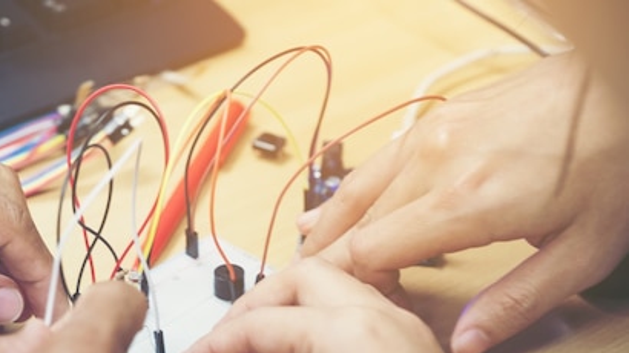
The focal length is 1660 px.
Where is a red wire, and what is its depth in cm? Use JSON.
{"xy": [72, 145], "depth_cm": 69.2}
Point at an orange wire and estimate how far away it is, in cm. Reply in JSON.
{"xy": [243, 115], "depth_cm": 66.3}
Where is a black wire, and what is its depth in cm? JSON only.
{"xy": [77, 169], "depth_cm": 64.8}
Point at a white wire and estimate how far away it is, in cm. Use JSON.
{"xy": [141, 254], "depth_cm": 60.2}
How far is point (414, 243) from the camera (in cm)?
59.3
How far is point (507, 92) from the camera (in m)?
0.617
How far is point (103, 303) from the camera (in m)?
0.515
